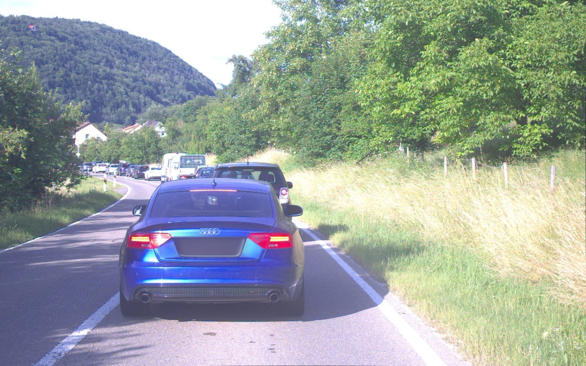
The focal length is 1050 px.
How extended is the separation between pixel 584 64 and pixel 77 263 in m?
20.8

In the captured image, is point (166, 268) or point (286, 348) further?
point (166, 268)

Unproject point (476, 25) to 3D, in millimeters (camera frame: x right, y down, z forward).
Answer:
(5484, -4522, 30935)

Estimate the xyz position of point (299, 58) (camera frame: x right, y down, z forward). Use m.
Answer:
(0.52, -7.48, 64.99)

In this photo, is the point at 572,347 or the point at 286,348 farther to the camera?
the point at 286,348

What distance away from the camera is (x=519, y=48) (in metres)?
30.2

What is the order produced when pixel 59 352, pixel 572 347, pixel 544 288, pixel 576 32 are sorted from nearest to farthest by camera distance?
pixel 572 347, pixel 59 352, pixel 544 288, pixel 576 32

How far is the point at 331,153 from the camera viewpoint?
198ft

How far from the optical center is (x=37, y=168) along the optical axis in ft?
106

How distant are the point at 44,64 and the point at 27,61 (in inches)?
275

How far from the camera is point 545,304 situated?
1064 cm

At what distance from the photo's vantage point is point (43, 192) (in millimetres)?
38953

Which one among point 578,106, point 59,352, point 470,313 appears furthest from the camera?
point 578,106

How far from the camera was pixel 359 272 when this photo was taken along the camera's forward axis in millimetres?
15088

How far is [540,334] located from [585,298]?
235cm

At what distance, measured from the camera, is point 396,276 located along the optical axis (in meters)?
14.0

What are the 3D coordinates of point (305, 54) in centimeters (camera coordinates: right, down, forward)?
(88, -764, 6459)

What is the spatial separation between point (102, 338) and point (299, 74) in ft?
187

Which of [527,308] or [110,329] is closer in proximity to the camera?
[110,329]

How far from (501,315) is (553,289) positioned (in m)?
1.33

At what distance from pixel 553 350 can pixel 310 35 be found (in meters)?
57.9

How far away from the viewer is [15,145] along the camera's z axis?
89.7 feet

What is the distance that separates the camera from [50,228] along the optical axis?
2381cm
